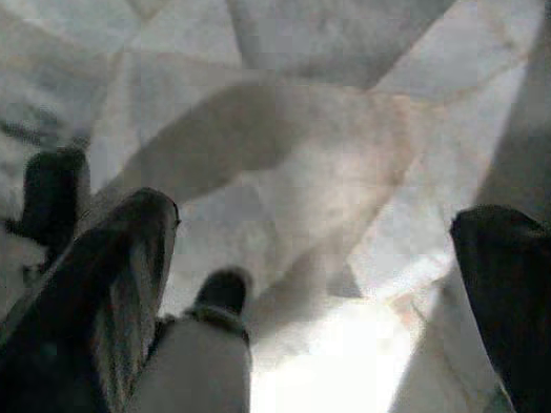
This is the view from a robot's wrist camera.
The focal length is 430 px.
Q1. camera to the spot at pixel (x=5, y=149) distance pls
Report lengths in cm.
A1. Somewhere near 61.1 cm.

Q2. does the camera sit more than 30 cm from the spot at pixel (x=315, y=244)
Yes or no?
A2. Yes.

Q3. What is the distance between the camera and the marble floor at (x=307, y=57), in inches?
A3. Looks like 24.5 in.

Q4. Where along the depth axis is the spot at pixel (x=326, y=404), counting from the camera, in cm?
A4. It's about 64.5 cm away.

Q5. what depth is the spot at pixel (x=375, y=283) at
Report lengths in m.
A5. Close to 0.643 m.

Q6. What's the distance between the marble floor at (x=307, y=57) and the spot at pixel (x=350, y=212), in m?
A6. I get 0.239 m.

